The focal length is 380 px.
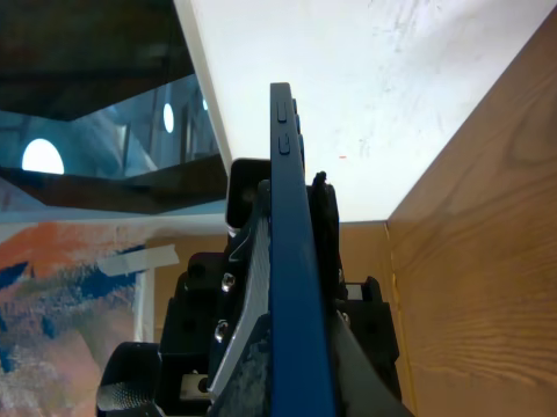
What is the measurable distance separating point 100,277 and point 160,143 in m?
0.423

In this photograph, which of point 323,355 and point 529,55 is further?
point 529,55

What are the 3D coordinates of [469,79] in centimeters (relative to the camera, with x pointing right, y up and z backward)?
(23.1, 15.6, -44.2)

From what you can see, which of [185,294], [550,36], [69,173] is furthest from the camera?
[69,173]

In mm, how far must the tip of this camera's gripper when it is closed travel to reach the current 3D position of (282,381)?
31

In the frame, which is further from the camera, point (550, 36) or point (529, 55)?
point (529, 55)

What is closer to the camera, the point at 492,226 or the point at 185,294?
the point at 185,294

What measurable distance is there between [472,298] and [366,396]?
556 millimetres

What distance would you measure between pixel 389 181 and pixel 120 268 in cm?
67.6

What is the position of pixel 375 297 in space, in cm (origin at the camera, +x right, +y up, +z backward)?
(4.7, -4.3, -18.0)

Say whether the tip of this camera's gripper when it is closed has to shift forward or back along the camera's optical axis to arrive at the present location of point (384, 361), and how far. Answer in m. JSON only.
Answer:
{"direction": "forward", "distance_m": 0.067}

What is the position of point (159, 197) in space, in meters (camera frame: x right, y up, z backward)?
(-0.296, 0.028, -0.954)

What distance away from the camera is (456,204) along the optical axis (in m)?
0.569

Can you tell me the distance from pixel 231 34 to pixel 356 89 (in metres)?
0.166

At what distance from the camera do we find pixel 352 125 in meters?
0.528

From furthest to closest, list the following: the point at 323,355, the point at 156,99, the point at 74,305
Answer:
1. the point at 74,305
2. the point at 156,99
3. the point at 323,355

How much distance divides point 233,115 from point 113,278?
2.042 feet

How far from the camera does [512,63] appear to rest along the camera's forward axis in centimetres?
41.6

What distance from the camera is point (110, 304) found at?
916mm

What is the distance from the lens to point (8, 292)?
932 millimetres

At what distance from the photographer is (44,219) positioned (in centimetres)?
104.8

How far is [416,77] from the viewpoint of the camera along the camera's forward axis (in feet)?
1.432

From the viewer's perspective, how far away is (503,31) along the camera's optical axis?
1.231 ft

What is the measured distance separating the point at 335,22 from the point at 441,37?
0.115 m

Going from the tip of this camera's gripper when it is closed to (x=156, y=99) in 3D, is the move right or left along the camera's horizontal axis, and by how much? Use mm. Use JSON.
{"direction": "left", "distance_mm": 196}

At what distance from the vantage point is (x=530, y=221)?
1.318ft

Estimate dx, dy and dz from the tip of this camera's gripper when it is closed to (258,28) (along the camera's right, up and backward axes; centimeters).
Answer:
(-2.4, 21.3, -27.6)
